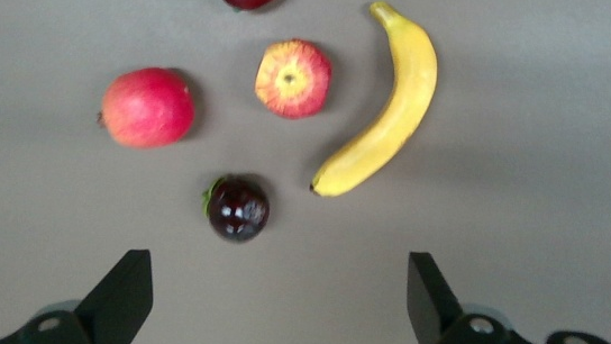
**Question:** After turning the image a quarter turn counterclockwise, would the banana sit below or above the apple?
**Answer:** Above.

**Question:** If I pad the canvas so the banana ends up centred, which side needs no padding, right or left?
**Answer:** Left.

